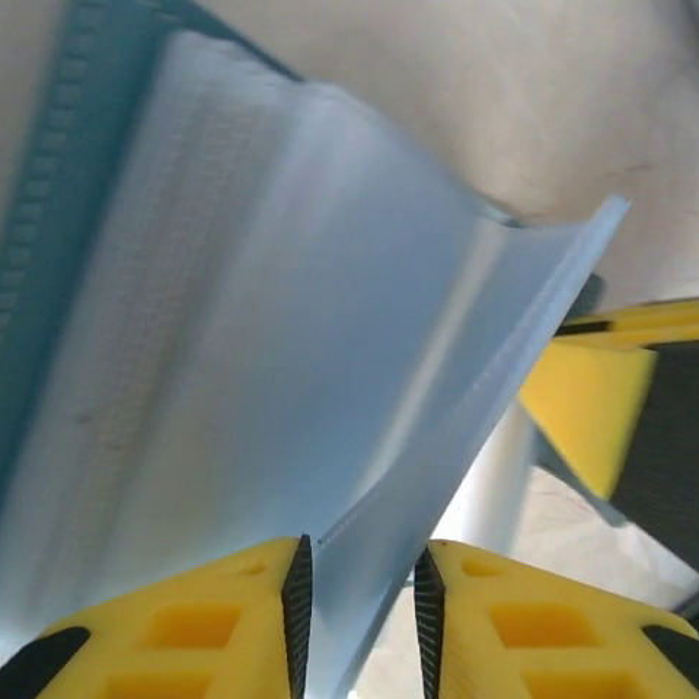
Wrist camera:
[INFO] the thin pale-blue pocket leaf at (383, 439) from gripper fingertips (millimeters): 50
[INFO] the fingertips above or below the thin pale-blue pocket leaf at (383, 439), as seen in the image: below
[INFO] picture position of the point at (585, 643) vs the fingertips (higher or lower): lower
